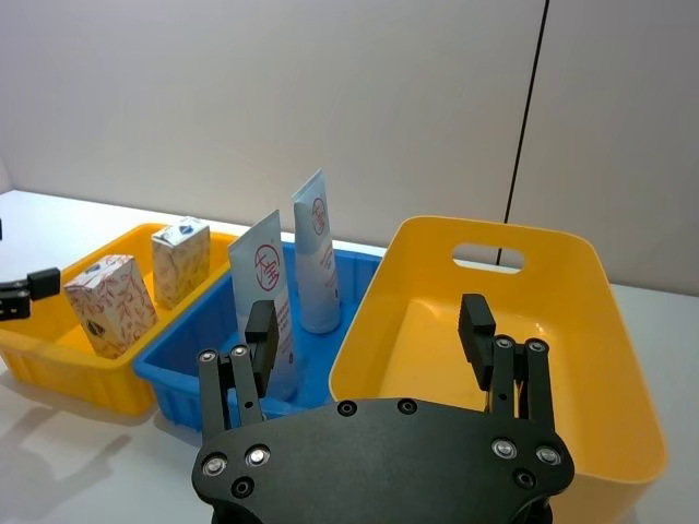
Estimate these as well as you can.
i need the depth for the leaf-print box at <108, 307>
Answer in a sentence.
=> The estimated depth of the leaf-print box at <108, 307> from the camera is 371 millimeters.
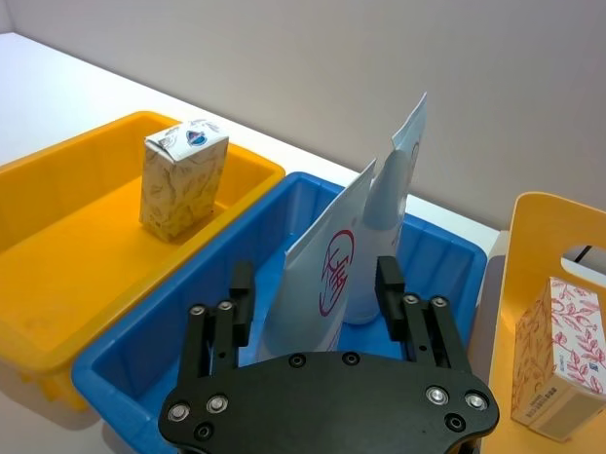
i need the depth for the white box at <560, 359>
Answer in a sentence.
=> The estimated depth of the white box at <560, 359> from the camera is 240 millimeters.
